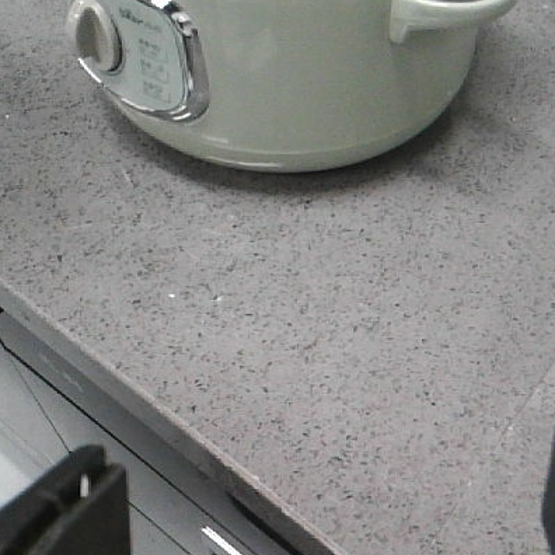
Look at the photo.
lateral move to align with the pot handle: right 40mm
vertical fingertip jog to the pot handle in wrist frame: up 84mm
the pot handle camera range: 314mm
